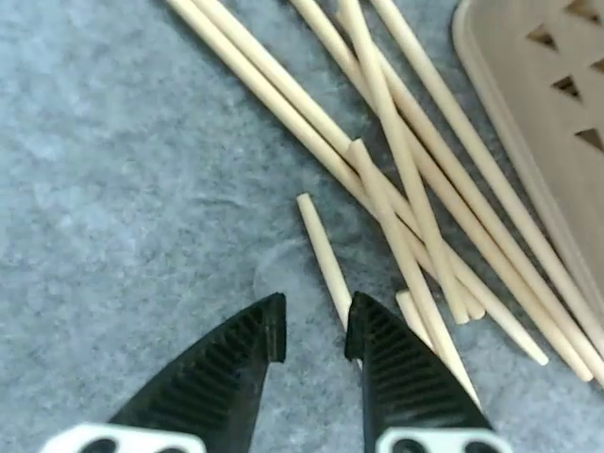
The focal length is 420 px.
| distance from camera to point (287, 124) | 14 centimetres. |
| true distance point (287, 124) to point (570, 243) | 11 centimetres. |
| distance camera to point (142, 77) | 14 centimetres. |
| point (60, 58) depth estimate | 13 centimetres. |
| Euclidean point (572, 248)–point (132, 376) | 15 centimetres. |
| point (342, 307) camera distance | 14 centimetres. |
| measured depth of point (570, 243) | 15 centimetres. |
